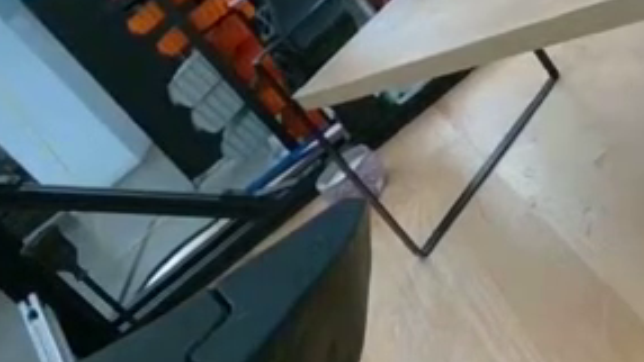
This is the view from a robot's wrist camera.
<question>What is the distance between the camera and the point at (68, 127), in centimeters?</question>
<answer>462.2 centimeters</answer>
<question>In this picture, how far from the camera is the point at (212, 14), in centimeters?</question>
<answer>288.3 centimeters</answer>
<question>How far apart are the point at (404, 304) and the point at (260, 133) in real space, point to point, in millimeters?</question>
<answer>2701 millimeters</answer>
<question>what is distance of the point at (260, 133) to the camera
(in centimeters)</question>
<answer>316.0 centimeters</answer>
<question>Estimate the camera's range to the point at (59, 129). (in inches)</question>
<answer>181.9 inches</answer>
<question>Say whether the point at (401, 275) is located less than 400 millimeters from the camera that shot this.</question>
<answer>no</answer>
